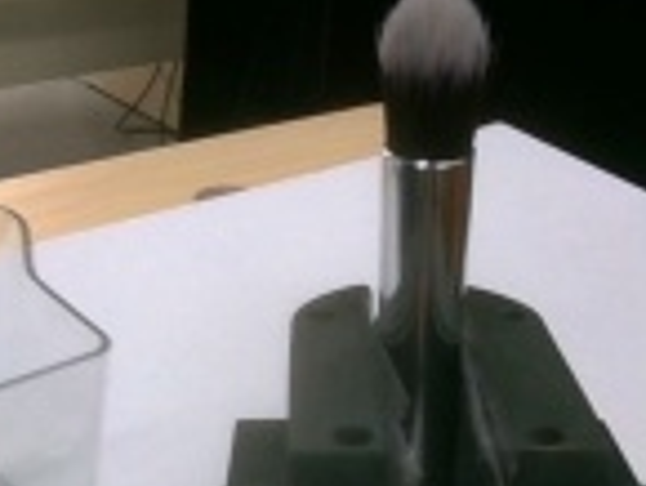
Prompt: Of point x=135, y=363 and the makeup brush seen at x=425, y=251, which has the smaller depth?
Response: the makeup brush seen at x=425, y=251

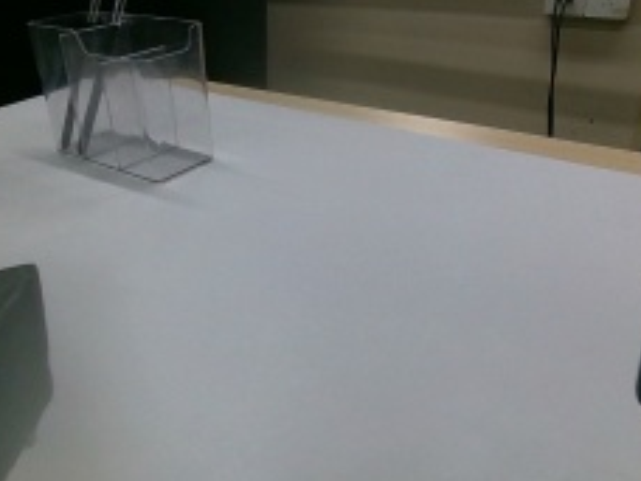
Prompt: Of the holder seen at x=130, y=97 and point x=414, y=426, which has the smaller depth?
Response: point x=414, y=426

